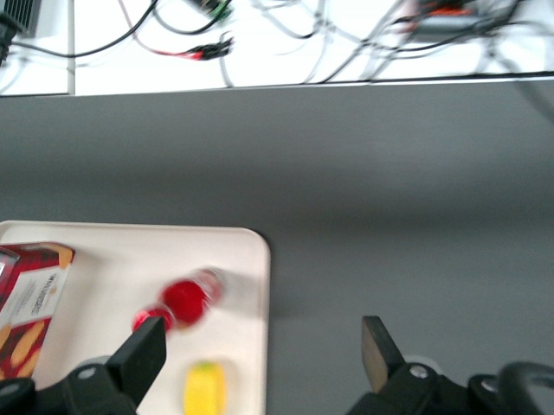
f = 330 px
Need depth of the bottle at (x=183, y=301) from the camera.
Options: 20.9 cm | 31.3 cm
31.3 cm
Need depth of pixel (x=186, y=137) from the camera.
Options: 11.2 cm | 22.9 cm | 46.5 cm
46.5 cm
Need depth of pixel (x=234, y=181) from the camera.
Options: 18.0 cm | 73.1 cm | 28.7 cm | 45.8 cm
45.8 cm
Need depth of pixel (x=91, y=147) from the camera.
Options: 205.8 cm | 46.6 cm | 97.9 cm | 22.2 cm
46.6 cm
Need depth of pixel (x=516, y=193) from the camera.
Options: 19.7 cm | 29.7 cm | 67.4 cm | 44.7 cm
44.7 cm
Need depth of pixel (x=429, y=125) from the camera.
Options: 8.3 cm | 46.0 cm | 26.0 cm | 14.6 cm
46.0 cm
